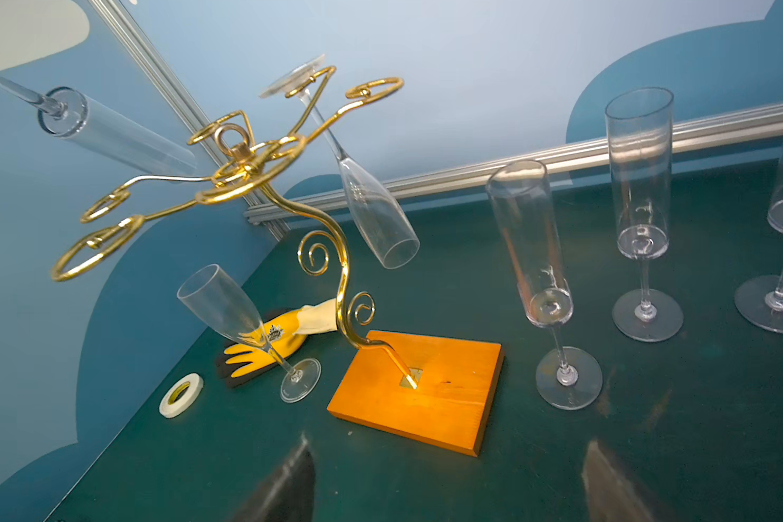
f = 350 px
The arm's lateral step to align the jaws with the stem at pixel (778, 300) is 34.6 centimetres to the right.
The axial distance from the jaws to the stem at pixel (778, 300) is 25.1 centimetres.
